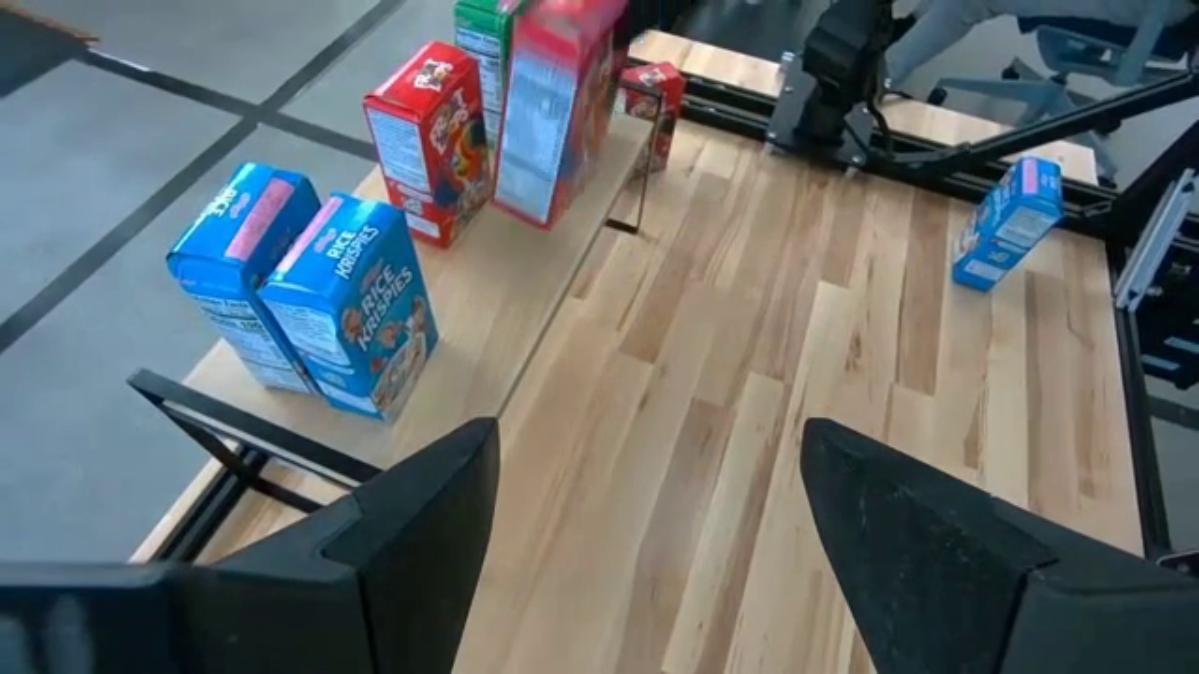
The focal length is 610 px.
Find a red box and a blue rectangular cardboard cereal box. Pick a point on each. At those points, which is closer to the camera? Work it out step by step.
Red box: pixel (422, 109), depth ≈ 36.6 cm
Blue rectangular cardboard cereal box: pixel (343, 293), depth ≈ 29.1 cm
Compare the depths: 29.1 < 36.6
Answer: blue rectangular cardboard cereal box
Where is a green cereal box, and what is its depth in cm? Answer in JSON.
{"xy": [493, 47], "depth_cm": 44.6}
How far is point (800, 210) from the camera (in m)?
0.72
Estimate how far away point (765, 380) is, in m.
0.59
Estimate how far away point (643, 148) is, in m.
0.55
